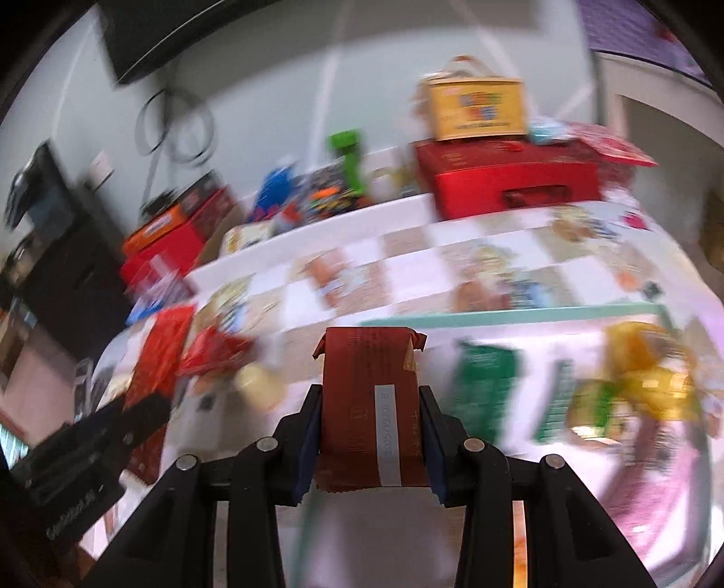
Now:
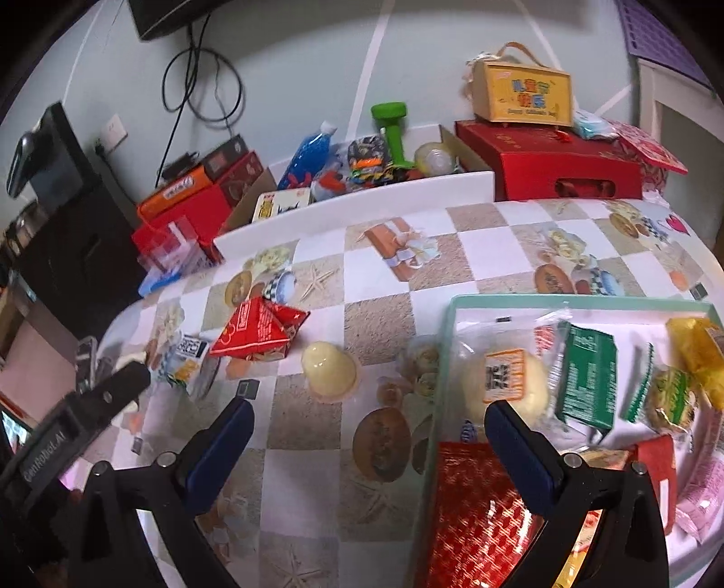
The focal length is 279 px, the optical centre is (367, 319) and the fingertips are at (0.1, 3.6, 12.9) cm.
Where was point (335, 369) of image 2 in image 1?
[261, 386]
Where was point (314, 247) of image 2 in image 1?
[265, 279]
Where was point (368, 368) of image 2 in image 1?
[293, 386]
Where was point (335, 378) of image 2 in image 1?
[262, 395]
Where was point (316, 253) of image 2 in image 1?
[266, 285]
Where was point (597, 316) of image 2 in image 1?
[509, 331]
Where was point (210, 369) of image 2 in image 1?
[181, 387]
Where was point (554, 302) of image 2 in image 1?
[460, 320]
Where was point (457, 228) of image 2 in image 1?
[387, 254]
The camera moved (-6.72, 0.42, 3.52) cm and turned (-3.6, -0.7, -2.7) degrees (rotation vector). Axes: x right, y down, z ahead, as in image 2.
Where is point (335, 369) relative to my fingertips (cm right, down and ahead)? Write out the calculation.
Same point in image 1: (261, 386)
Lens distortion: too large to triangulate
Depth by eye: about 19.0 cm
Right of the camera = (x - centre x) * depth / focal length = (335 - 367) * 19.0 / 279 = -2.2 cm
Down from the camera = (y - centre y) * depth / focal length = (369 - 319) * 19.0 / 279 = 3.4 cm
Offset = (right, down, depth) - fingertips = (-2.2, 3.4, 19.0) - (0.1, 3.6, 12.9) = (-2.3, -0.2, 6.1) cm
Between the fingers? no
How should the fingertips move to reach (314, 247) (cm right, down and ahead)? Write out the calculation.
Same point in image 1: (265, 279)
Lens distortion: too large to triangulate
Depth by eye: about 31.2 cm
Right of the camera: about -6.1 cm
Down from the camera: about -8.3 cm
Offset = (right, down, depth) - fingertips = (-6.1, -8.3, 31.2) - (0.1, 3.6, 12.9) = (-6.2, -11.9, 18.3) cm
Between the fingers? no
